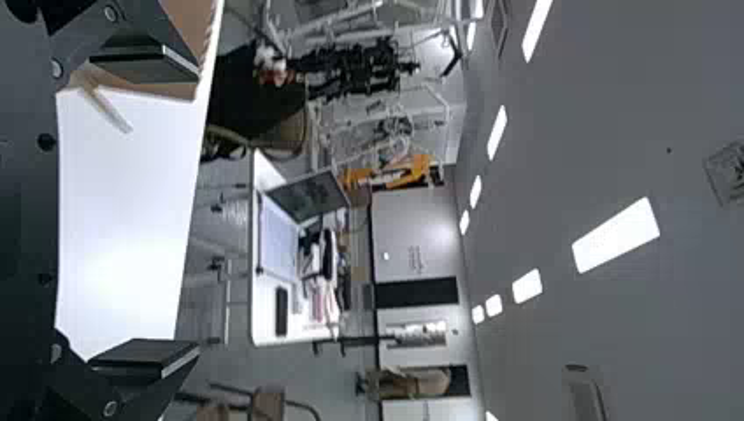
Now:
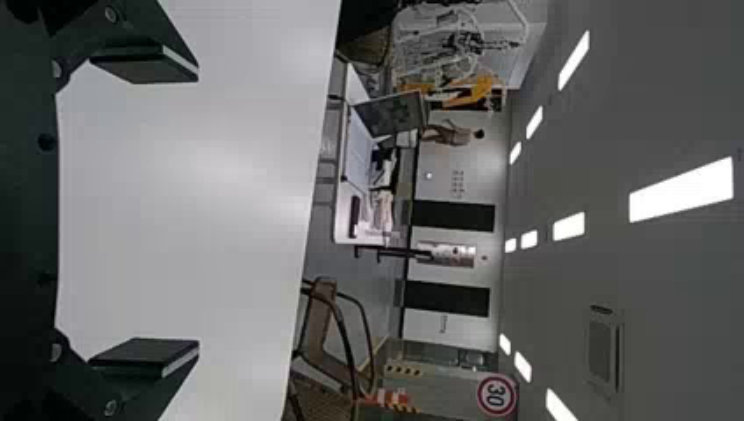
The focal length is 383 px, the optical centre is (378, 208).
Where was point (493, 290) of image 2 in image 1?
[471, 365]
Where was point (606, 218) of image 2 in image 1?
[557, 272]
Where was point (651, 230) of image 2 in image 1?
[600, 279]
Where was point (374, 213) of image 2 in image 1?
[311, 303]
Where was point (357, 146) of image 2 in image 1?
[277, 235]
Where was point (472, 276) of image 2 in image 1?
[446, 353]
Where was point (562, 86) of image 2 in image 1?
[492, 156]
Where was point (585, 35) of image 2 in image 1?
[501, 109]
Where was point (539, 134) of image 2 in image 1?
[482, 201]
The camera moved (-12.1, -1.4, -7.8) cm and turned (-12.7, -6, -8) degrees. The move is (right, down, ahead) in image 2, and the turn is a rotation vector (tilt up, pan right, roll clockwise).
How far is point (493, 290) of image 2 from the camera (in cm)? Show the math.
Match in image 1: (471, 365)
Lens distortion: small
Without the rotation = (471, 365) rotated by (12.7, 6, 8) degrees = (491, 289)
Parallax in x = 491 - 493 = -2 px, too small to triangulate
Depth by eye ≈ 1026.0 cm
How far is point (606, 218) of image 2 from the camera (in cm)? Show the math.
Match in image 1: (557, 272)
Lens distortion: small
Without the rotation = (557, 272) rotated by (12.7, 6, 8) degrees = (599, 216)
Parallax in x = 599 - 606 = -7 px, too small to triangulate
Depth by eye ≈ 403.5 cm
